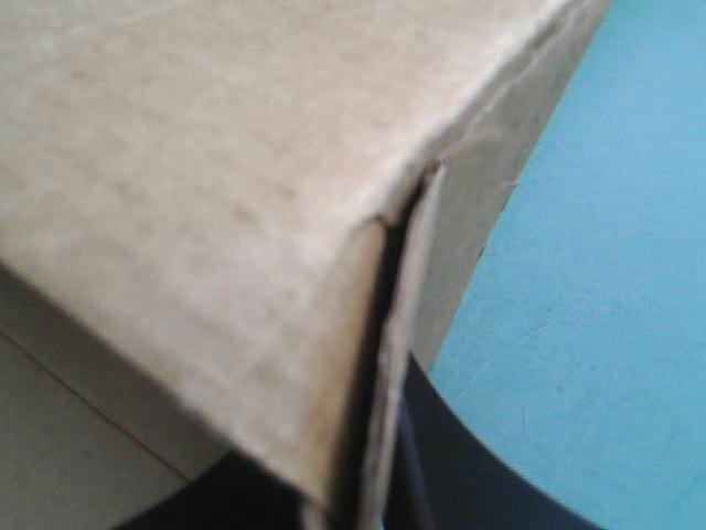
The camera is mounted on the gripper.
For this image, determine the depth of the point at (661, 409). Measure in metres. A rough figure will do. Tell me briefly.
Roughly 0.24 m.

distance from camera to the point at (23, 407)? Measure in metres. A rough figure will do. Tell me briefly.
Approximately 0.22 m.

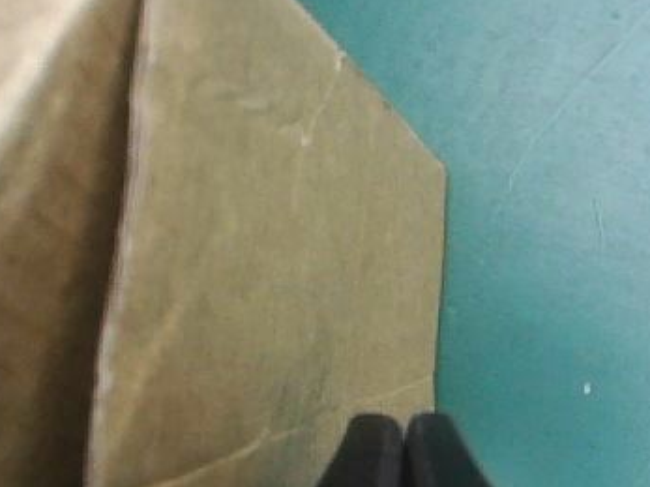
For this image, determine the depth of the point at (489, 324). Measure in metres. A rough figure will do. Tell me briefly.
Roughly 0.25 m.

distance from camera to the point at (624, 280)? Measure in metres. A rough figure will do. Tell me briefly.
Approximately 0.24 m.

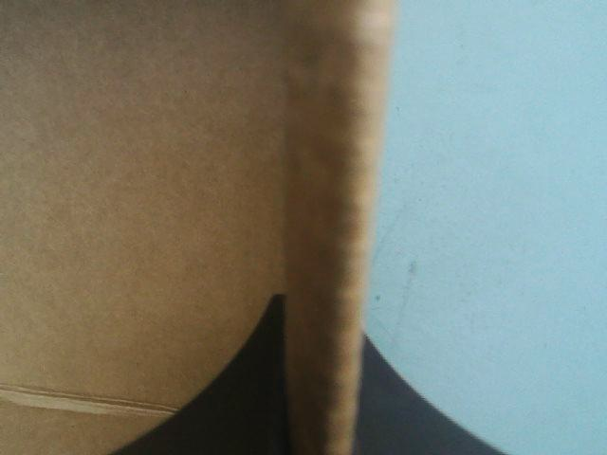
For this image, determine the depth of the point at (432, 121). Measure in metres. A rough figure will do. Tell me briefly.
Roughly 0.42 m.

distance from camera to the point at (587, 413)? Measure in metres. A rough figure will do. Tell me briefly.
Approximately 0.35 m.

